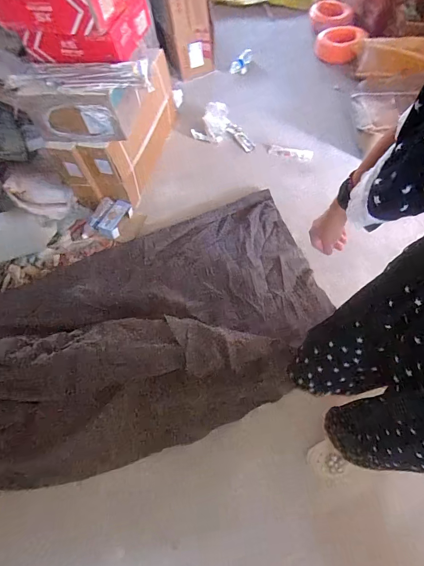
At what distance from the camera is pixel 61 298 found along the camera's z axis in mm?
1385

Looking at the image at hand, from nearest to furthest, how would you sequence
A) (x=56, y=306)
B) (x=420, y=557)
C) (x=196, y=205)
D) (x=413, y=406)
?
(x=413, y=406)
(x=420, y=557)
(x=56, y=306)
(x=196, y=205)

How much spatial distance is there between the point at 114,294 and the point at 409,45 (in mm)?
2026

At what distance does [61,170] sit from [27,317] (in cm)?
63.7

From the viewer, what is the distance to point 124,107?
121.6 cm

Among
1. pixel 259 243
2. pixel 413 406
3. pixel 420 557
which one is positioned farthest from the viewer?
pixel 259 243

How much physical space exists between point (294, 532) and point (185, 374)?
1.881 feet

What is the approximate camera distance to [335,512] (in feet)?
3.662

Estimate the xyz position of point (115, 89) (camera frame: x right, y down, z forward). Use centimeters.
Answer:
(-34.0, -69.2, 114.1)

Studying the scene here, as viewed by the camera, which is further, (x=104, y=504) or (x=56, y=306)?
(x=56, y=306)

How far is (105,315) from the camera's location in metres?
1.411

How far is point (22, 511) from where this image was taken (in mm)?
1173

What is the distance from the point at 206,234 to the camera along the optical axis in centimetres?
155.2

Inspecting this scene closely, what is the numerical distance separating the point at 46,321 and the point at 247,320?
0.781 m

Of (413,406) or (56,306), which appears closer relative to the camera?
(413,406)

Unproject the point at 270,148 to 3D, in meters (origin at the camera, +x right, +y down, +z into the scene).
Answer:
(0.311, -0.715, 1.723)

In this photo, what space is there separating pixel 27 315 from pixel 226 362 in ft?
2.570

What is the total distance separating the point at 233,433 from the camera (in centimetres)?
121.5

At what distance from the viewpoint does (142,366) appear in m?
1.229

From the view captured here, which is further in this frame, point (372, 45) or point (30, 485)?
point (372, 45)

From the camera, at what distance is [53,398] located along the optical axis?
1242 millimetres

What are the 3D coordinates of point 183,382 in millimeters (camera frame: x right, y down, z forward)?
(-99, 348, 1243)

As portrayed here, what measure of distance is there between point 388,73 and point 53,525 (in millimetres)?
2461
